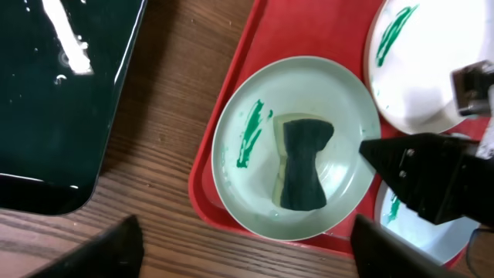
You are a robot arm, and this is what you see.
hmm, the glossy black tray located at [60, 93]... left of my hand or right? Left
Where's the green sponge relative to the claw, left or right? Right
side-to-side offset of the white plate located at [443, 41] from fingertips
Report lengths in cm. Right: 23.0 cm
